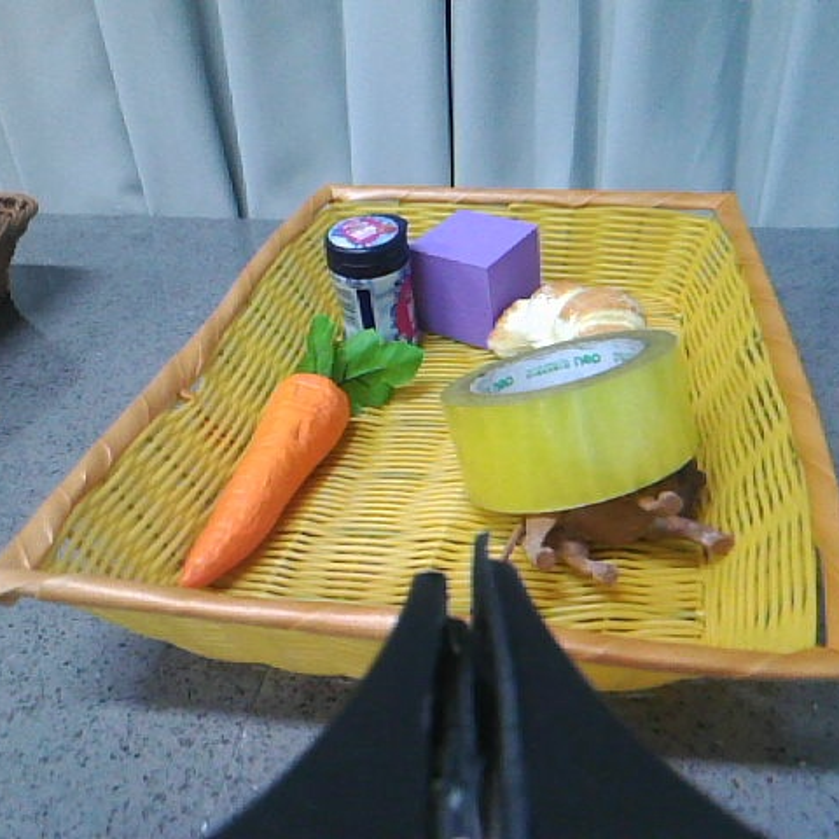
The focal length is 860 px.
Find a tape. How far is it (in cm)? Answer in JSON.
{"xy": [582, 420], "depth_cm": 34.3}
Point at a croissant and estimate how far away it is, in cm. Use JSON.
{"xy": [563, 310], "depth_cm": 48.7}
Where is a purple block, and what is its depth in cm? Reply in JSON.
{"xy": [478, 261], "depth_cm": 50.1}
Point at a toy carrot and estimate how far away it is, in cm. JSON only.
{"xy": [345, 376], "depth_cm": 47.3}
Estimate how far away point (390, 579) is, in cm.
36.8
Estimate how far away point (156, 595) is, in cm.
27.7
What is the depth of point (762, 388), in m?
0.396
